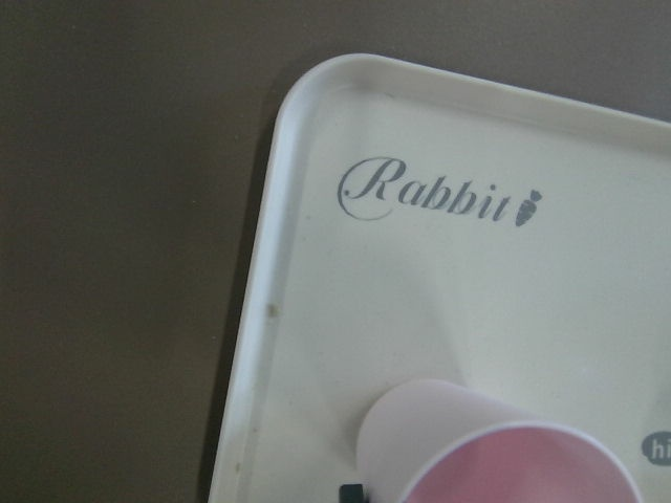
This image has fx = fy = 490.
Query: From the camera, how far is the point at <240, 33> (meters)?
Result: approximately 0.196 meters
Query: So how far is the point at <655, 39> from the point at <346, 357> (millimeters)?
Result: approximately 197 millimeters
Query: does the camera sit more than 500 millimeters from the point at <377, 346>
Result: no
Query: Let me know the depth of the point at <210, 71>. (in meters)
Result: approximately 0.196 meters
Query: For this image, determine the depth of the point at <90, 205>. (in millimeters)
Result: approximately 193 millimeters
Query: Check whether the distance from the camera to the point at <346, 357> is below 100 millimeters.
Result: no
